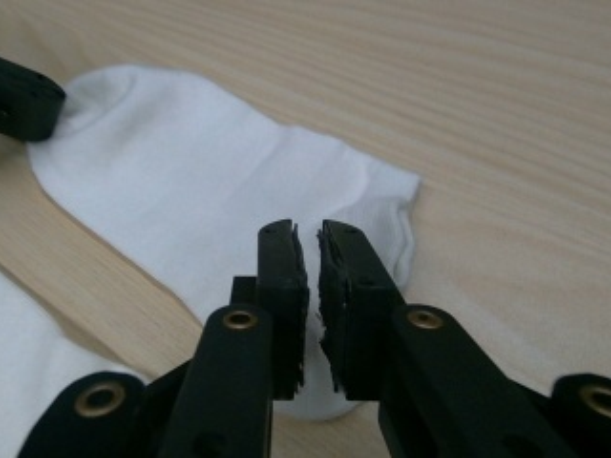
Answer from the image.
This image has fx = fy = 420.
Is the surface at 165,151 in front of the surface at 579,281, as seen from the camera? Answer in JSON. -> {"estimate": false}
Depth estimate for the surface at 445,319, please. In meters, please. No need to be exact. Answer in JSON. -> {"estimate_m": 0.07}
Which object has the greater depth, the surface at 541,367 or the surface at 264,115? Answer in JSON. -> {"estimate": "surface at 264,115"}
How much distance separates the camera from the surface at 128,134? In meters, please. No need to be exact. Answer in JSON. -> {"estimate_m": 0.17}
Please report the distance between the lens and the surface at 499,140. In meters, please. No need to be exact. Answer in JSON. -> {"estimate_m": 0.17}
